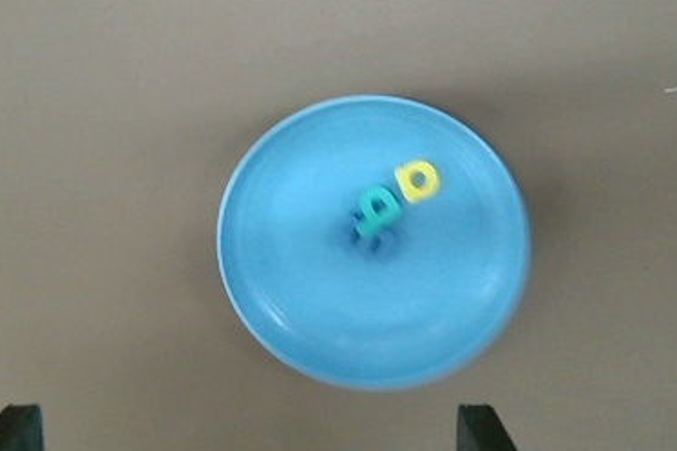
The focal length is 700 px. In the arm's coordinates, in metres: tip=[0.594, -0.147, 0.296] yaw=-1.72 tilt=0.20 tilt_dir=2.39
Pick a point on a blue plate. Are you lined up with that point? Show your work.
Blue plate: pixel (393, 308)
Spot straight below the gripper: (334, 135)
Gap right in the picture ≈ 0.039 m
Gap up in the picture ≈ -0.120 m
Picture right, in the arm's axes = (cos(yaw), sin(yaw)) = (cos(-1.72), sin(-1.72)) = (-0.149, -0.989)
Picture up, in the arm's axes = (-sin(yaw), cos(yaw)) = (0.989, -0.149)
Move = gap right × picture right + gap up × picture up = 0.039 × (-0.149, -0.989) + (-0.120) × (0.989, -0.149) = (-0.124, -0.021) m
New position = tip + move = (0.594, -0.147) + (-0.124, -0.021) = (0.470, -0.168) m
Distance to move = √((-0.124)² + (-0.021)²) = 0.126 m
Lined up (within 0.02 m)? 0.126 ≥ 0.02, so no
